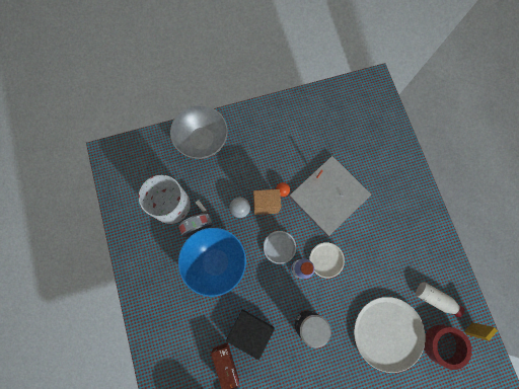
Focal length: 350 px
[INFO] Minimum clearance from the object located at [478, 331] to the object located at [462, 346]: 2.0 centimetres
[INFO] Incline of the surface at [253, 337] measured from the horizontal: 0°
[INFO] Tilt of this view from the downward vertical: 13°
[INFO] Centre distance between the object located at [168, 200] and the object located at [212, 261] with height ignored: 20.5 centimetres
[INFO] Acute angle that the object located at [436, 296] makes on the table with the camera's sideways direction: 30°
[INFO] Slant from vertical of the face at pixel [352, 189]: 90°
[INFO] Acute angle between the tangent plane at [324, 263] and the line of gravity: 90°
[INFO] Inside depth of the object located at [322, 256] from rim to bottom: 1.3 centimetres
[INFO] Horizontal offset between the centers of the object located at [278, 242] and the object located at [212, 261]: 18.0 centimetres
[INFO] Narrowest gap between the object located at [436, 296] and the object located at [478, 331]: 4.4 centimetres
